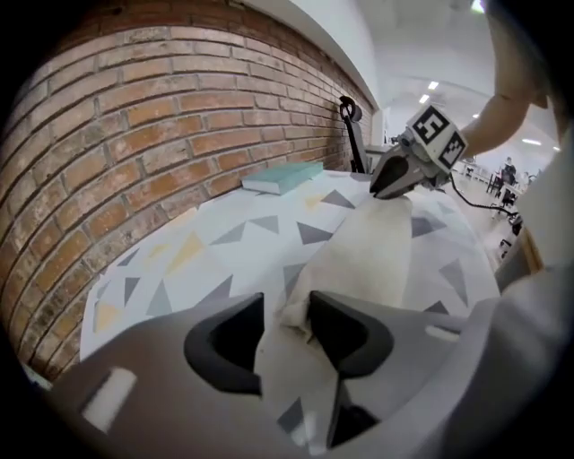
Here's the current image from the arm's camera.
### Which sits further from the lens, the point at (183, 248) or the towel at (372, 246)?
the point at (183, 248)

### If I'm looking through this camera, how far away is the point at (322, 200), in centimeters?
28.0 cm

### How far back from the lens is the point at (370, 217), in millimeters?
189 mm

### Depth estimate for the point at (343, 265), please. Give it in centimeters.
13.8 cm

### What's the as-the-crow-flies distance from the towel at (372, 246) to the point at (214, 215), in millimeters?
303 mm

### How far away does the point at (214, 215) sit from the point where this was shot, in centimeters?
28.0 cm

